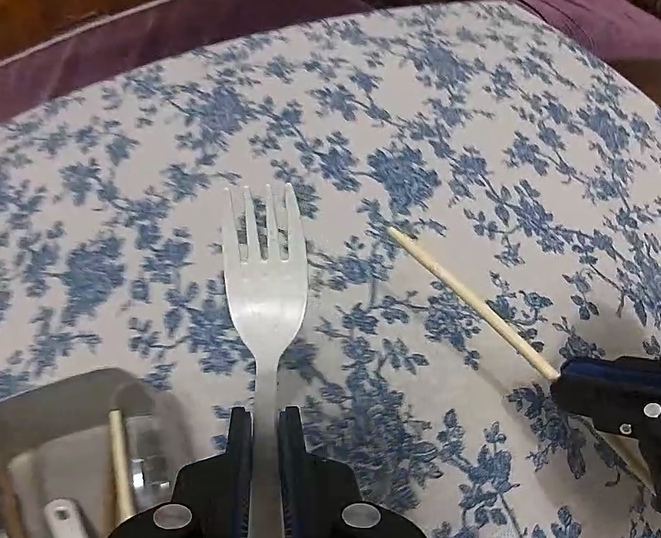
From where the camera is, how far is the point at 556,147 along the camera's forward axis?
37.3 centimetres

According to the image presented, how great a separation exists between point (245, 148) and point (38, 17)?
2.870ft

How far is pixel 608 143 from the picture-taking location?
15.03 inches

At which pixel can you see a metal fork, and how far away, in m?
[267,303], 0.147 m

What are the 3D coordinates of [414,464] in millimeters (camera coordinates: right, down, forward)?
(43, 95, 221)

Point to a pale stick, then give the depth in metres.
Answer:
(120, 459), 0.211 metres

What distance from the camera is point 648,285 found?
0.939ft

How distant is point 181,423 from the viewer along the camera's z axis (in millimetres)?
233

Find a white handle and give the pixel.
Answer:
[67, 526]

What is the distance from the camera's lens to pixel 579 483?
8.27 inches

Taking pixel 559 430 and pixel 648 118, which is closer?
pixel 559 430

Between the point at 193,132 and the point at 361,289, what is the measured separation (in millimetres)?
212

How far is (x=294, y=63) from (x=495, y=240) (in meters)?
0.278

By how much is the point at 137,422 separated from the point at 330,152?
0.239 m

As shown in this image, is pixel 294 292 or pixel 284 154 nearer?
pixel 294 292

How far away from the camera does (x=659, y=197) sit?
34.1 cm

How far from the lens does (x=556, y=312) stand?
10.79 inches

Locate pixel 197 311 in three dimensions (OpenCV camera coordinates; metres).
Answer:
(-0.078, 0.025, 0.277)

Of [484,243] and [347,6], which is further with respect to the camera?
[347,6]

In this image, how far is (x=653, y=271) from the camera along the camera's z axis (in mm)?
293
